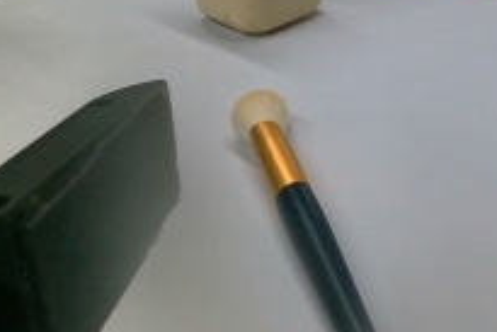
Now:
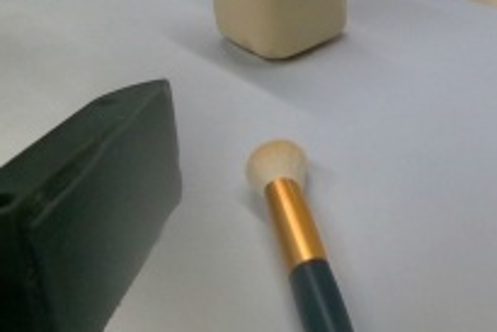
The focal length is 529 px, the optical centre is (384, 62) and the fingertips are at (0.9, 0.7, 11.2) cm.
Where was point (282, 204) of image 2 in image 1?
[266, 142]
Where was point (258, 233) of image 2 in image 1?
[246, 175]
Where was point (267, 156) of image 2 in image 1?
[251, 103]
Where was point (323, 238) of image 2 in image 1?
[306, 172]
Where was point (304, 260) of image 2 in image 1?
[288, 183]
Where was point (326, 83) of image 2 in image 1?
[305, 53]
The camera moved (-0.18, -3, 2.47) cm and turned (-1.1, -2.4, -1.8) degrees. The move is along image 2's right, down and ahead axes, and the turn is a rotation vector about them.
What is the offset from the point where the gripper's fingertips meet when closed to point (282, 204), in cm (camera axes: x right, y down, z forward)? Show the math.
In image 1: (266, 142)
Lens distortion: small
With the camera's turn undone = (266, 142) rotated by (1.1, 2.4, 1.8) degrees = (287, 128)
Shift in y = 128 - 204 = -76 px
Pixels from centre = 128 - 62 = 66 px
Depth = (focal length · move down - pixels from centre · move ahead) / shift = (529 · (-3) - 66 · 2.47) / (-76) = (-1587 - 163.02) / (-76) = -1750.02 / (-76) = 23.0 cm
Right of the camera = (x - centre x) · depth / focal length = (282 - 384) · 23.0 / 529 = -4.4 cm
Down from the camera = (y - centre y) · depth / focal length = (204 - 62) · 23.0 / 529 = 6.2 cm
Offset = (right, down, depth) - fingertips = (-4.4, 6.2, 23.0) - (0.9, 0.7, 11.2) = (-5.3, 5.5, 11.8) cm
Between the fingers? no
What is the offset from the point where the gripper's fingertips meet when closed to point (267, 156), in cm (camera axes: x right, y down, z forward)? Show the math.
In image 1: (251, 103)
Lens distortion: small
With the camera's turn undone = (251, 103) rotated by (1.1, 2.4, 1.8) degrees = (273, 89)
Shift in y = 89 - 156 = -67 px
Pixels from centre = 89 - 62 = 27 px
Depth = (focal length · move down - pixels from centre · move ahead) / shift = (529 · (-3) - 27 · 2.47) / (-67) = (-1587 - 66.69) / (-67) = -1653.69 / (-67) = 24.7 cm
Right of the camera = (x - centre x) · depth / focal length = (267 - 384) · 24.7 / 529 = -5.5 cm
Down from the camera = (y - centre y) · depth / focal length = (156 - 62) · 24.7 / 529 = 4.4 cm
Offset = (right, down, depth) - fingertips = (-5.5, 4.4, 24.7) - (0.9, 0.7, 11.2) = (-6.4, 3.7, 13.5) cm
Between the fingers? no
